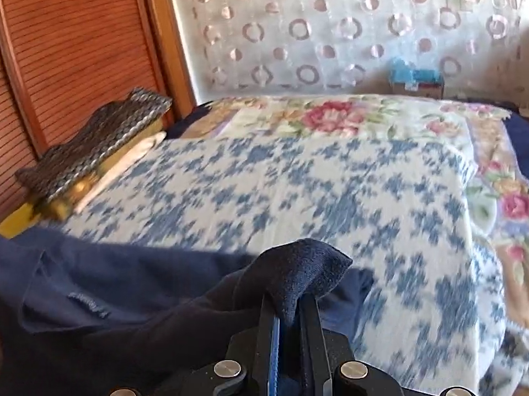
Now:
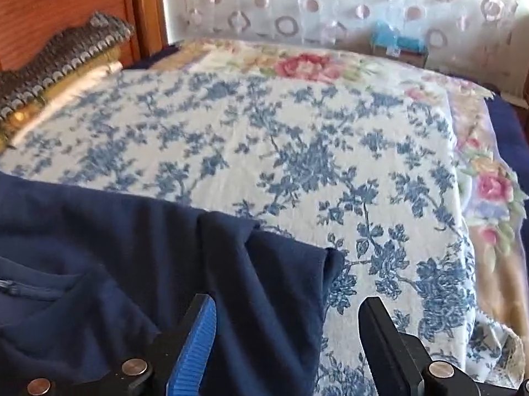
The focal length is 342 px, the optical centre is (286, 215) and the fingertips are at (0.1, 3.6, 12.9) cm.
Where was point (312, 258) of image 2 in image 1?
[349, 285]
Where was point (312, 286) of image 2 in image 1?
[350, 305]
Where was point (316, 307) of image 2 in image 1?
[354, 321]
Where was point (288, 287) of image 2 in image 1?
[330, 306]
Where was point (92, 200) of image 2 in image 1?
[168, 255]
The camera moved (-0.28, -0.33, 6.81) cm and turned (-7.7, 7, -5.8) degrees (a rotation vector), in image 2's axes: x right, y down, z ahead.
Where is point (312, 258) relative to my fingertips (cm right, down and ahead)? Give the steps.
In image 1: (349, 285)
Lens distortion: too large to triangulate
Depth by eye ≈ 21.1 cm
Right of the camera = (x - centre x) · depth / focal length = (312 - 286) · 21.1 / 342 = 1.6 cm
Down from the camera = (y - centre y) · depth / focal length = (258 - 215) · 21.1 / 342 = 2.7 cm
Offset = (right, down, depth) - fingertips = (1.6, 2.7, 21.1) - (0.1, 3.6, 12.9) = (1.5, -0.9, 8.2) cm
If I closed now, would that point be between the fingertips? no
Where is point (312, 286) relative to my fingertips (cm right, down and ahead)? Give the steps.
In image 1: (350, 305)
Lens distortion: too large to triangulate
Depth by eye ≈ 19.8 cm
Right of the camera = (x - centre x) · depth / focal length = (312 - 286) · 19.8 / 342 = 1.5 cm
Down from the camera = (y - centre y) · depth / focal length = (286 - 215) · 19.8 / 342 = 4.1 cm
Offset = (right, down, depth) - fingertips = (1.5, 4.1, 19.8) - (0.1, 3.6, 12.9) = (1.4, 0.5, 6.9) cm
If I closed now, would that point be between the fingertips? no
